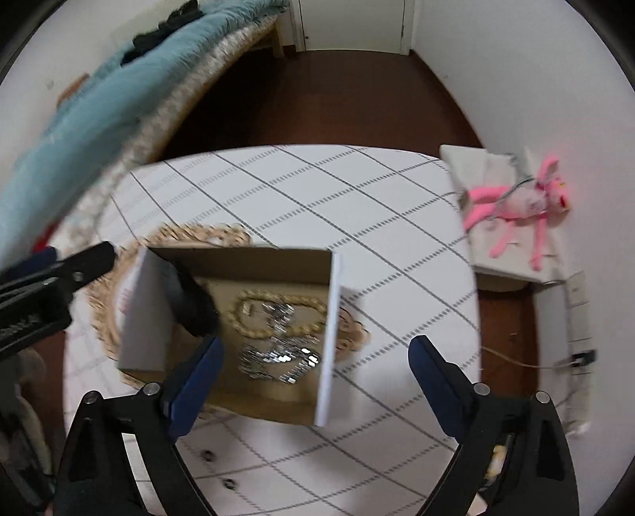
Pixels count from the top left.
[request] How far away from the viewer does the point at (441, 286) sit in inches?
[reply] 8.8 inches
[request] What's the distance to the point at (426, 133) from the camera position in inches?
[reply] 36.6 inches
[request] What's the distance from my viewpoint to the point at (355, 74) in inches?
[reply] 46.5 inches
